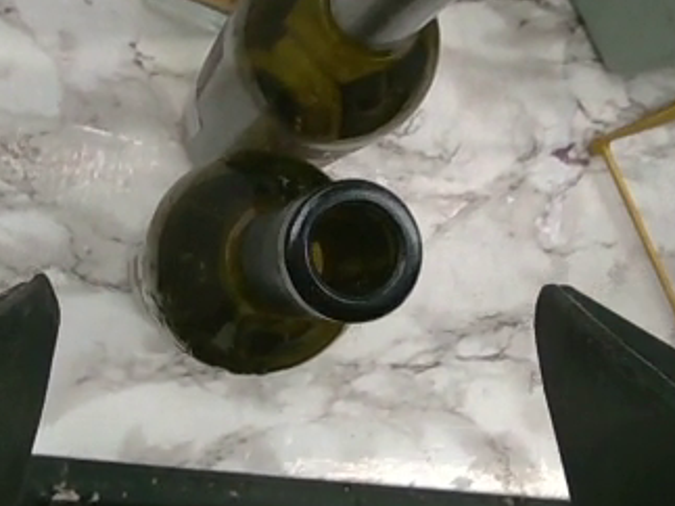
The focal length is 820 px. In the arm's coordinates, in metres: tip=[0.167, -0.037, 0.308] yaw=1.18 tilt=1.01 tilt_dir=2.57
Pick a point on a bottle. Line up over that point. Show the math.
Bottle: pixel (314, 258)
Spot straight below the gripper: (269, 298)
Gap right in the image ≈ 0.008 m
Gap up in the image ≈ 0.009 m
Image right, in the arm's axes = (cos(yaw), sin(yaw)) = (cos(1.18), sin(1.18)) = (0.381, 0.925)
Image up, in the arm's axes = (-sin(yaw), cos(yaw)) = (-0.925, 0.381)
Move = gap right * image right + gap up * image up = 0.008 * (0.381, 0.925) + 0.009 * (-0.925, 0.381) = (-0.005, 0.011) m
New position = tip + move = (0.167, -0.037) + (-0.005, 0.011) = (0.162, -0.026) m
Distance to move = sqrt((-0.005)^2 + 0.011^2) = 0.012 m
Lined up before moving (within 0.02 m)? 0.012 < 0.02, so yes
